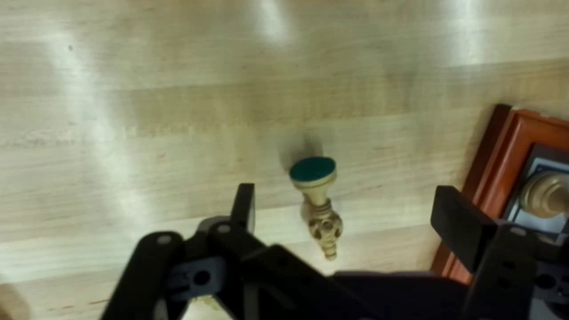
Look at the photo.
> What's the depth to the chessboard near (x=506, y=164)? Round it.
20 centimetres
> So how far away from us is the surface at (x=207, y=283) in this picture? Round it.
11 centimetres
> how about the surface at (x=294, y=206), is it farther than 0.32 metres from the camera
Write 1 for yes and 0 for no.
0
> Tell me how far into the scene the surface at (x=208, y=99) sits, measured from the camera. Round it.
18 centimetres
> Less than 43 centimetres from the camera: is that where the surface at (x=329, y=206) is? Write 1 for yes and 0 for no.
1
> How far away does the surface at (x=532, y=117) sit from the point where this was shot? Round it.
20 centimetres
